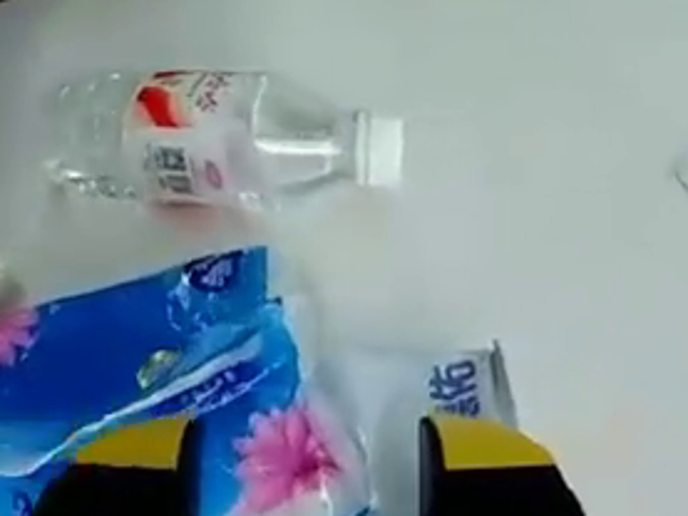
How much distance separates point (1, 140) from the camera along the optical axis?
0.283 meters

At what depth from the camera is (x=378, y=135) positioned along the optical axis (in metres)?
0.200

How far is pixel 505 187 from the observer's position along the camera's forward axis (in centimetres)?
23.3

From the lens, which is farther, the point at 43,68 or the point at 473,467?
the point at 43,68

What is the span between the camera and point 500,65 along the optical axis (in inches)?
11.48

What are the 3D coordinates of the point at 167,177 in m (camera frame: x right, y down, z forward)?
(-0.074, -0.033, 0.210)

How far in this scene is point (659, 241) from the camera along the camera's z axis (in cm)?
20.7

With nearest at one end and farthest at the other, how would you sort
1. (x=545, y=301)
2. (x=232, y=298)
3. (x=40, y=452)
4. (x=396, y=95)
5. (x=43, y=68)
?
(x=40, y=452)
(x=232, y=298)
(x=545, y=301)
(x=396, y=95)
(x=43, y=68)

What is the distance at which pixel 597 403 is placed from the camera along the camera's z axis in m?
0.169

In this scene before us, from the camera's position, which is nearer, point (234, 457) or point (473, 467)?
point (473, 467)

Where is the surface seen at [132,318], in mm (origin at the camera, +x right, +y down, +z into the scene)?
(-71, 22, 169)

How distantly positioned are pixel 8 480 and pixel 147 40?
0.319m

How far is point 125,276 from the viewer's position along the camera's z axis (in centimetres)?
21.4

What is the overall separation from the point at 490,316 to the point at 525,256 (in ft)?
0.108

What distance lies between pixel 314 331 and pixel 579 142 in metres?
0.166

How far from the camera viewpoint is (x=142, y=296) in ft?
0.574

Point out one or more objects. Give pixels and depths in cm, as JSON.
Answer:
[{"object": "table", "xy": [594, 78], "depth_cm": 28.0}]

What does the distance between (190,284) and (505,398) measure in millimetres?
111
